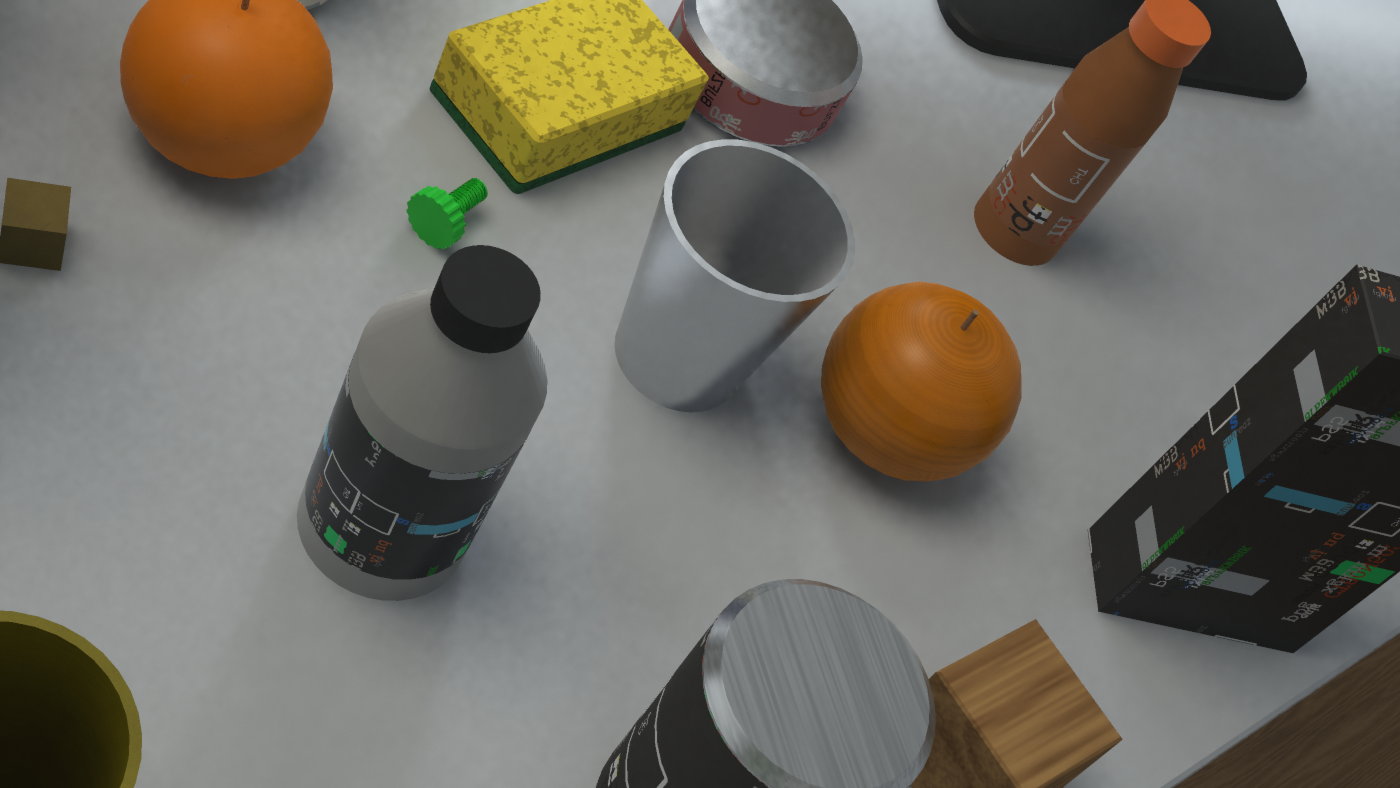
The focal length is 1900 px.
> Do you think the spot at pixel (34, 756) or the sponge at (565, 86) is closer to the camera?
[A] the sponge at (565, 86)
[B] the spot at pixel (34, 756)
B
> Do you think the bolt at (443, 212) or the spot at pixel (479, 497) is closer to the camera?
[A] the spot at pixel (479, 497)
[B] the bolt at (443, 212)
A
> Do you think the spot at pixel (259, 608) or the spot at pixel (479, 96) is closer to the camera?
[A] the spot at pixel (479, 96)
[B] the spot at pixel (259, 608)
B
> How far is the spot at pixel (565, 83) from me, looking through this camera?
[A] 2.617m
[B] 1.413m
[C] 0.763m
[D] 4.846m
C
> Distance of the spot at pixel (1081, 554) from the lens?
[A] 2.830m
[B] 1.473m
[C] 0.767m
C
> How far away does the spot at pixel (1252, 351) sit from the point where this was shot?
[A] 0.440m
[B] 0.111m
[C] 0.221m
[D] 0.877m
D
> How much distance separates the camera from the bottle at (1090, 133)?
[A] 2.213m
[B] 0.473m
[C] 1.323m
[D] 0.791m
D
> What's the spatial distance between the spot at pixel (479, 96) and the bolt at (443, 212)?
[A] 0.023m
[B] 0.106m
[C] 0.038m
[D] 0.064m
D
